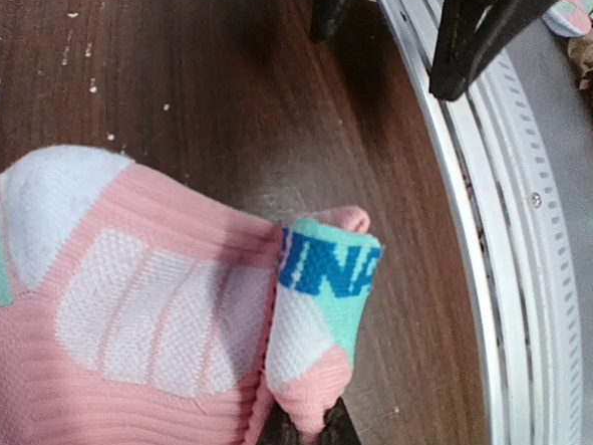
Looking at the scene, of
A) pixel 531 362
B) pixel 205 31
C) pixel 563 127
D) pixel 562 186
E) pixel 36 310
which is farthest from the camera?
pixel 563 127

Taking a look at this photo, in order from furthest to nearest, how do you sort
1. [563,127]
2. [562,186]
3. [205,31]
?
1. [563,127]
2. [562,186]
3. [205,31]

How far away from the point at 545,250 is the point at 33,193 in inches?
10.04

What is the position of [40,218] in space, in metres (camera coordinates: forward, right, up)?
(0.069, -0.065, 0.002)

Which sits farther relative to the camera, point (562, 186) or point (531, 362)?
point (562, 186)

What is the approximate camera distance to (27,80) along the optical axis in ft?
0.285

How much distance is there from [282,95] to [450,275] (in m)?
0.106

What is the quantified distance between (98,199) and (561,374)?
276 mm

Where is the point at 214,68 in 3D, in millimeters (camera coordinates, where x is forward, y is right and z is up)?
(116, -31, 58)

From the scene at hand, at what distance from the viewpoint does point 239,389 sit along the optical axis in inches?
3.32

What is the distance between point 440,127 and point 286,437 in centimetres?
15.6

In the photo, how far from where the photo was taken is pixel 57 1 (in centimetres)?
9.5

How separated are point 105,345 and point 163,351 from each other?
0.61 inches

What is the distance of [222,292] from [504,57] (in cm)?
26.6

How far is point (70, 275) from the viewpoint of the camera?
71 millimetres

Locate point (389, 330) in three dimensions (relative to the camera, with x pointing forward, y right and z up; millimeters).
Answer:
(123, 36, -42)

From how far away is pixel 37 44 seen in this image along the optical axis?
90mm

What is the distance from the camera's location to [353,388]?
0.368ft

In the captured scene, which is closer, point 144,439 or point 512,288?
point 144,439

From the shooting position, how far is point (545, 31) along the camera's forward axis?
0.970 feet

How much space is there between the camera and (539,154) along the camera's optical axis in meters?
0.199

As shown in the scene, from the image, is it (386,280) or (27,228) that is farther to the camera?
(386,280)

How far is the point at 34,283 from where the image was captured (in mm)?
66
